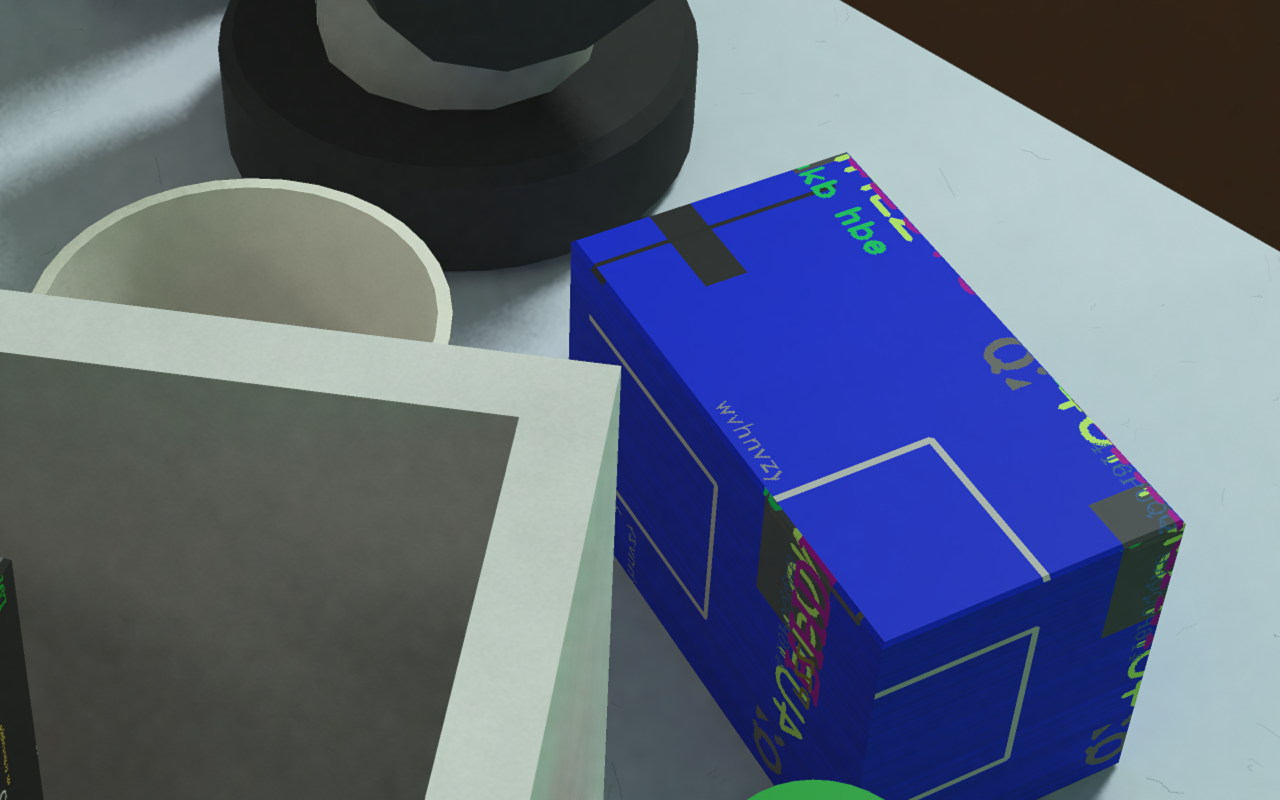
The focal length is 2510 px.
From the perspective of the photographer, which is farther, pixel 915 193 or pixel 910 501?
pixel 915 193

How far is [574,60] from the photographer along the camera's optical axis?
0.654 meters

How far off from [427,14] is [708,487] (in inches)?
5.78

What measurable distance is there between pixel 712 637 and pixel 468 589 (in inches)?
5.68

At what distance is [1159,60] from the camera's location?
0.975 m

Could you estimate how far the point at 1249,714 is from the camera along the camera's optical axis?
1.831ft

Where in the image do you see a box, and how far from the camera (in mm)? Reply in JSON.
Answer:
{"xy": [867, 497], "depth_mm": 492}

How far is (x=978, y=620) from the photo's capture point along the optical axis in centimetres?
47.6

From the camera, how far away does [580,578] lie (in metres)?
0.362

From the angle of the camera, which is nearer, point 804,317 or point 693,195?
point 804,317

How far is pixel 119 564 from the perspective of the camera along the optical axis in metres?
0.416

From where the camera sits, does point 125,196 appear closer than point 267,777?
No

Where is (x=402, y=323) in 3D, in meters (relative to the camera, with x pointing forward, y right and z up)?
(0.544, -0.052, 0.017)

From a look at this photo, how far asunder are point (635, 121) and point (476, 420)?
0.276 m

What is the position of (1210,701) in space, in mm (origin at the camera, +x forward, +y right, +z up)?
(560, 128, -67)

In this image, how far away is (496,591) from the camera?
1.158 ft

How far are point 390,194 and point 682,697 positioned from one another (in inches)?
6.17

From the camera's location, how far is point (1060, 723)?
20.50 inches
